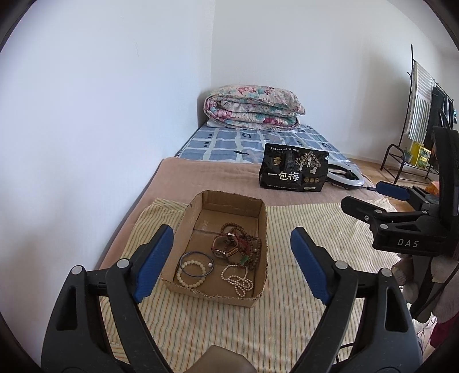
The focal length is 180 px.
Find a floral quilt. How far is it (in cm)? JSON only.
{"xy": [233, 106], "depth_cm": 118.7}
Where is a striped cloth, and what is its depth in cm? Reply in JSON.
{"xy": [279, 324], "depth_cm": 22.9}
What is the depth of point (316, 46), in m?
1.233
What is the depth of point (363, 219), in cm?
12.7
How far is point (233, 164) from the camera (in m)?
0.726
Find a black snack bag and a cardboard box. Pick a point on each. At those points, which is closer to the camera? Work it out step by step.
Black snack bag: pixel (297, 169), depth ≈ 56.7 cm
Cardboard box: pixel (212, 209), depth ≈ 47.1 cm
Comparison: 47.1 < 56.7
Closer to the camera: cardboard box
